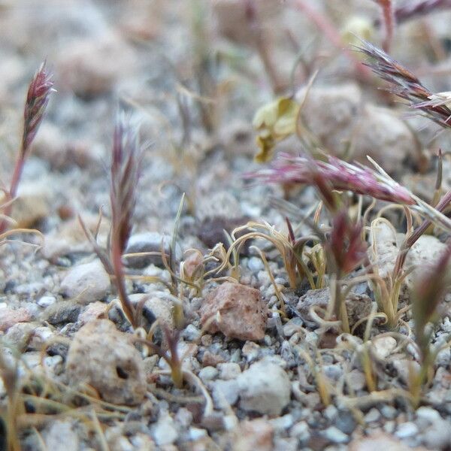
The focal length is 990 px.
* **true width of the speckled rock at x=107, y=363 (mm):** 10
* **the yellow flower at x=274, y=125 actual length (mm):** 14
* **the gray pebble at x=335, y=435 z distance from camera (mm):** 142
